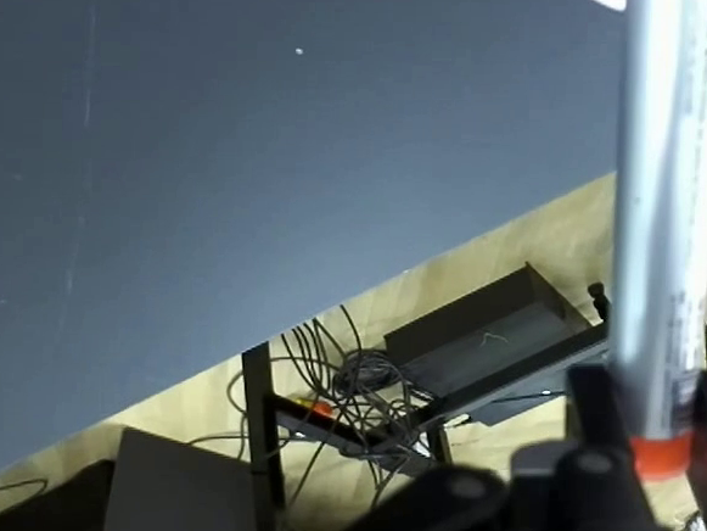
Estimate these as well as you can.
**closest to cam between the surface at column 488, row 155 and the surface at column 399, row 348?
[A] the surface at column 399, row 348 [B] the surface at column 488, row 155**
B

**closest to cam between the tilted pen near column 674, row 178 and the surface at column 282, row 376?
[A] the surface at column 282, row 376 [B] the tilted pen near column 674, row 178**
B

**closest to cam between the surface at column 488, row 177 and the surface at column 407, row 313?
[A] the surface at column 488, row 177 [B] the surface at column 407, row 313**
A

**closest to cam between the surface at column 273, row 23 and the surface at column 312, row 515?
[A] the surface at column 273, row 23 [B] the surface at column 312, row 515**
A

**How distant is the surface at column 488, row 177 from the surface at column 282, row 376?
[A] 3603 millimetres [B] 1568 millimetres [C] 2377 millimetres [D] 1034 millimetres**
B

**Next, the distance between the tilted pen near column 674, row 178 and the surface at column 312, row 515.
[A] 2505 millimetres [B] 1746 millimetres**
A

**Based on this photo, what's the distance between the surface at column 399, row 348 and the surface at column 407, row 313?
[A] 24 millimetres [B] 74 millimetres [C] 42 millimetres [D] 14 millimetres**
B

